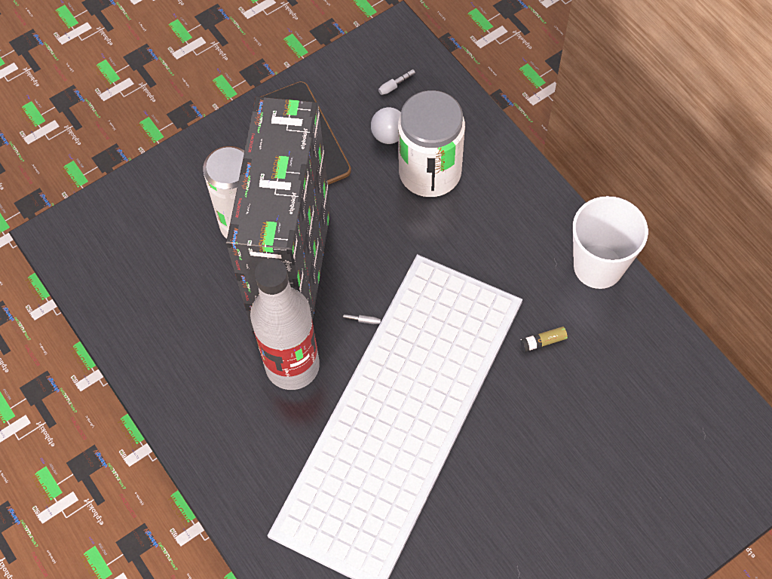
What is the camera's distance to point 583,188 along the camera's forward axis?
2201 millimetres

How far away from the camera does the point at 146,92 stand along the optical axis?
240.9 cm

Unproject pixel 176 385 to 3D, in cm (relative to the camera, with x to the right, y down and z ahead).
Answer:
(-23.0, 10.5, 133.5)

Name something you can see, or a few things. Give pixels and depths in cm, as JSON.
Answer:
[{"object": "bottle", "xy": [283, 328], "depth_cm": 119.4}, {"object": "battery", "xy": [543, 338], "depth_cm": 133.6}]

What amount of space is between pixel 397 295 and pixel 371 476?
0.211 m

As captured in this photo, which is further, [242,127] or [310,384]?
[242,127]

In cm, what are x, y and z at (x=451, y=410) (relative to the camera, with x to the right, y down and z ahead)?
(6.9, 12.9, 129.9)

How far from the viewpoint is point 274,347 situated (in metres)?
1.224

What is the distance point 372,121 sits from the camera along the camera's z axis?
143.8cm

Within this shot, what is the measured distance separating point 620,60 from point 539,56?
1.981 ft

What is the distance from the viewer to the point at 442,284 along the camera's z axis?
136.3 cm

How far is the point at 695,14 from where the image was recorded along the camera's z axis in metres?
1.610

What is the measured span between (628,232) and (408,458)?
1.147ft

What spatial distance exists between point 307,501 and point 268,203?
0.315m

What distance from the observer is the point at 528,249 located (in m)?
1.399

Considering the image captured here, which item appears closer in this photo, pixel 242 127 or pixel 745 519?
pixel 745 519

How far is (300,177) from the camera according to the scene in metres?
1.187

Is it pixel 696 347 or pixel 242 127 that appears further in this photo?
pixel 242 127
